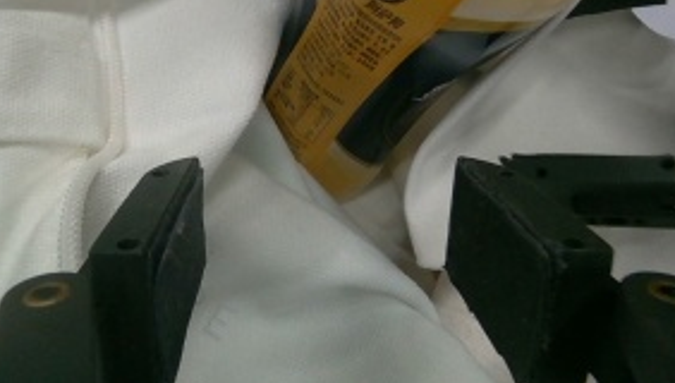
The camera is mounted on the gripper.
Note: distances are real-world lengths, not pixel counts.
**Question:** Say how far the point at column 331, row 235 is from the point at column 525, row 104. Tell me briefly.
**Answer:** About 100mm apart.

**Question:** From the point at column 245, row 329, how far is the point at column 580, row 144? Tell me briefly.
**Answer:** Close to 142mm.

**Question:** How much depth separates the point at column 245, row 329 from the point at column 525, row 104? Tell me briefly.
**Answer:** About 68mm.

